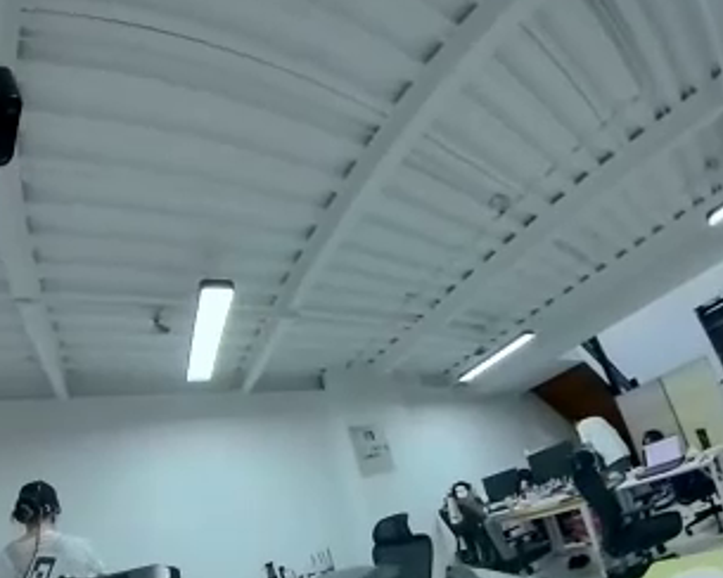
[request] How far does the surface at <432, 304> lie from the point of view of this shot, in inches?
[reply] 140.2 in
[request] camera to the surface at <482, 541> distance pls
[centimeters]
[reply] 230.1 cm
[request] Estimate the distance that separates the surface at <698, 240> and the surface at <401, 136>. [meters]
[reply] 3.582 m
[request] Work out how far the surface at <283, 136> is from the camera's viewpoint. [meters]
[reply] 1.864 m
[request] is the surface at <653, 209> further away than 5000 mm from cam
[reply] no
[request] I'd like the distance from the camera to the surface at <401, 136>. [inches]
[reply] 68.5 in
